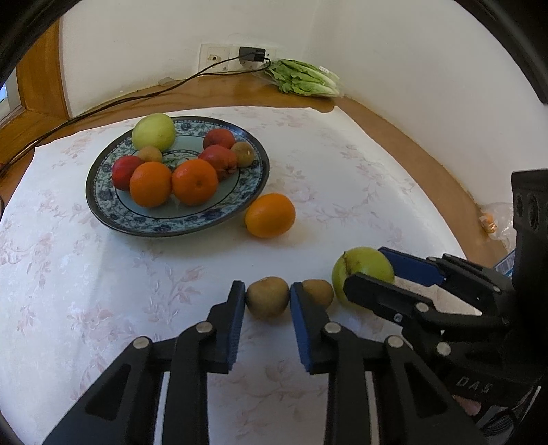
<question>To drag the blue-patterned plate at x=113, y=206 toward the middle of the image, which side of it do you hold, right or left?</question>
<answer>right</answer>
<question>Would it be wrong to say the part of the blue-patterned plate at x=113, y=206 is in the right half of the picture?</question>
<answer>yes</answer>
